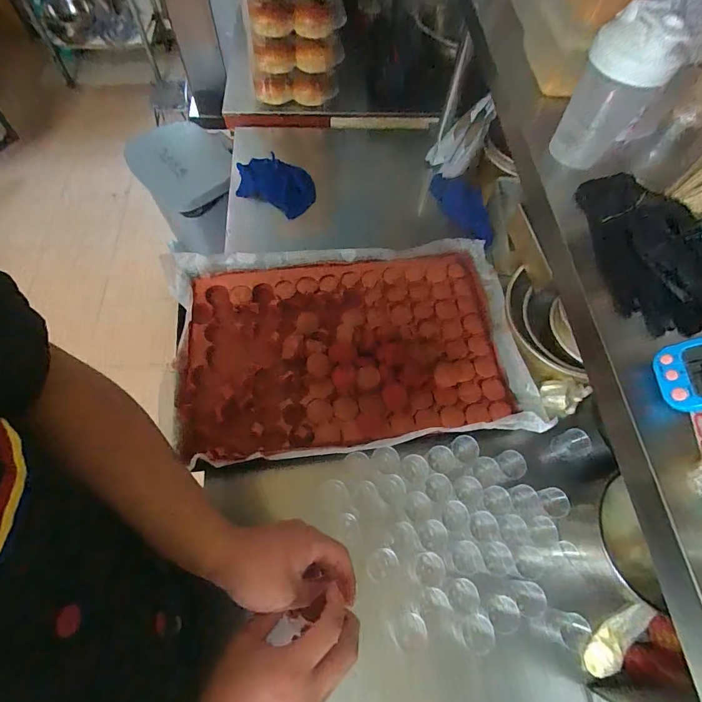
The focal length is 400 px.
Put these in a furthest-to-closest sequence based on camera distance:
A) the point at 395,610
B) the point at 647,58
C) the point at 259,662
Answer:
the point at 395,610 → the point at 647,58 → the point at 259,662

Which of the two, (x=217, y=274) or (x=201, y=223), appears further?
(x=201, y=223)

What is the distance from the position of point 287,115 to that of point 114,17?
1746 millimetres

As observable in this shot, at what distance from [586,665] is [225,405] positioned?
0.658 m

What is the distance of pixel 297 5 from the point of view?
0.841 metres

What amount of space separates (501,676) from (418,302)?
61.1 centimetres

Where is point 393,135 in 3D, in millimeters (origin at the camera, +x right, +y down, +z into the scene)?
(112, -574, 1066)

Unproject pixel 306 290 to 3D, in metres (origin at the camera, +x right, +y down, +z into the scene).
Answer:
(-0.086, -0.119, 0.783)

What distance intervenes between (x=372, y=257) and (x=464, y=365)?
0.920 feet

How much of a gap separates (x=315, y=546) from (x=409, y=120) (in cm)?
104.1

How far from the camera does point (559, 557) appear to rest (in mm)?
610

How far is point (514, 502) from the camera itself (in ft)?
2.169

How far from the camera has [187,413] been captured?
2.183ft

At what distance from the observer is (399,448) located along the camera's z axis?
668 mm

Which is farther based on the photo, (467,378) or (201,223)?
(201,223)

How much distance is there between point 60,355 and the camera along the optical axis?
0.371 metres

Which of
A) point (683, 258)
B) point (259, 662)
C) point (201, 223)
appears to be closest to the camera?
point (259, 662)

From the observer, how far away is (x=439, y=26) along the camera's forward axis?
104.0 centimetres

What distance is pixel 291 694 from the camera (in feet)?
1.021

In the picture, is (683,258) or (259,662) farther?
(683,258)

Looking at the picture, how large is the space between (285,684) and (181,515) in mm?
158

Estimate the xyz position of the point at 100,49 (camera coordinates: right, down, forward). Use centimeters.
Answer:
(-125.2, -150.5, 200.0)

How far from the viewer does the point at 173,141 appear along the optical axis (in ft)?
4.563
